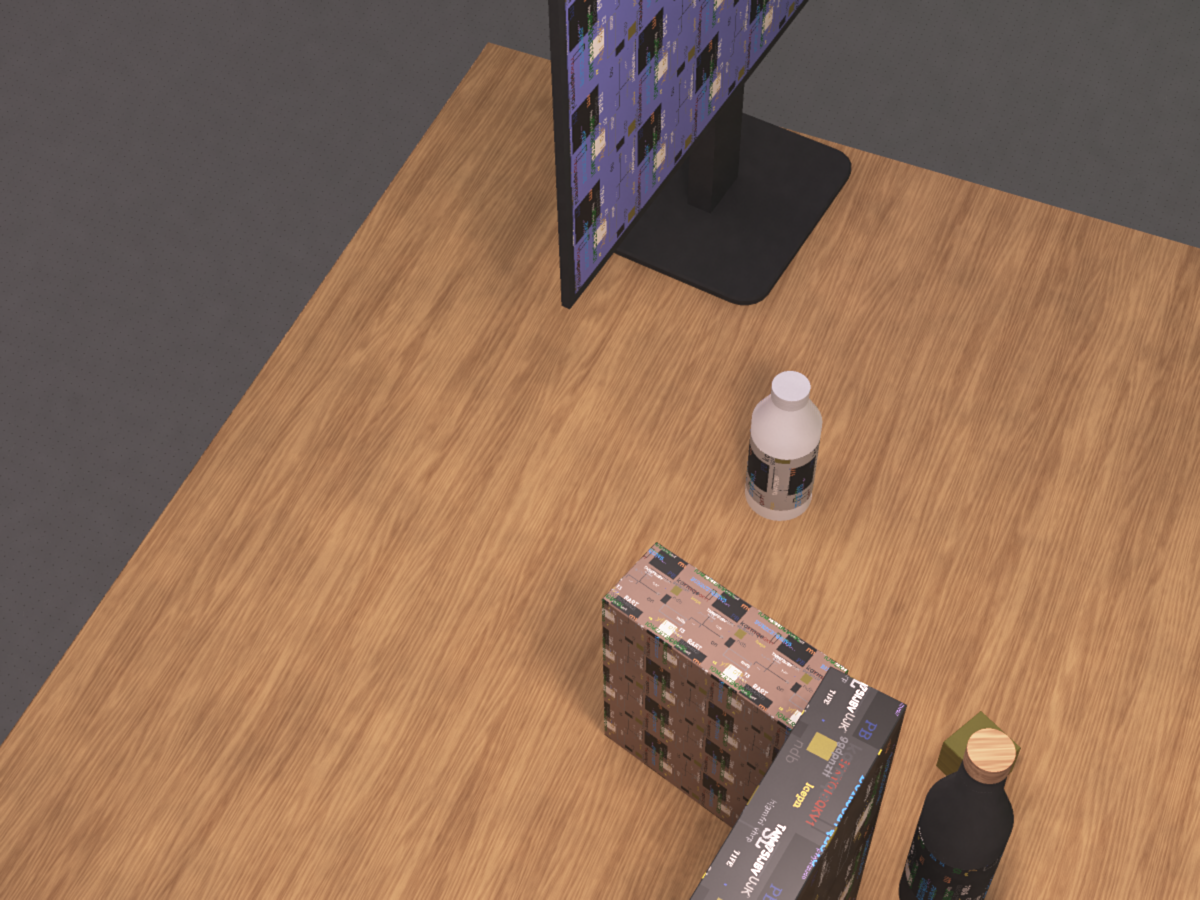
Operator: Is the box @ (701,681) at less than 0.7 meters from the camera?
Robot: no
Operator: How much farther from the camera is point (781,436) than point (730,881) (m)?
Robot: 0.42 meters
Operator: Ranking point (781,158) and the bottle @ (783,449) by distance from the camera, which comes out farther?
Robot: point (781,158)
